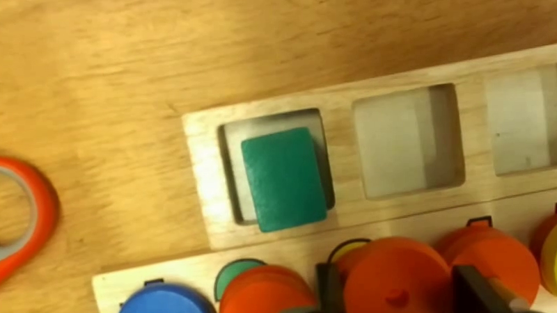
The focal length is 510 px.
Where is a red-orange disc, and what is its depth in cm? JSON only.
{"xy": [397, 289], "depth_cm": 16.4}
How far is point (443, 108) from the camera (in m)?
0.200
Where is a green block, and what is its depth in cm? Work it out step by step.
Pixel: (279, 153)
Opposite edges: (274, 133), (295, 226)
Size in pixels = sqrt((295 - 274)**2 + (226 - 133)**2) = 95 px
Actual size ~ 3.2 cm
Depth = focal length * actual size / size in pixels = 510 * 3.2 / 95 = 17.2 cm
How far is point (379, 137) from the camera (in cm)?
20.3
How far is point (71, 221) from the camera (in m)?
0.209
